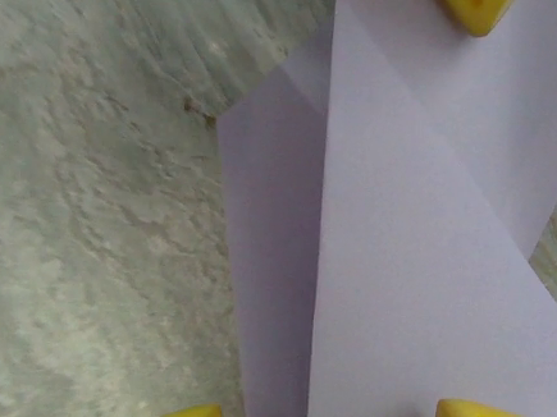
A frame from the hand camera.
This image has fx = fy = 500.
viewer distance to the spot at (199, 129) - 14.0 centimetres
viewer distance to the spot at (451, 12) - 10.4 centimetres
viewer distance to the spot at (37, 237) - 12.0 centimetres
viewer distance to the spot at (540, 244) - 15.0 centimetres
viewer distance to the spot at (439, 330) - 10.5 centimetres
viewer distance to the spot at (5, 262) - 11.7 centimetres
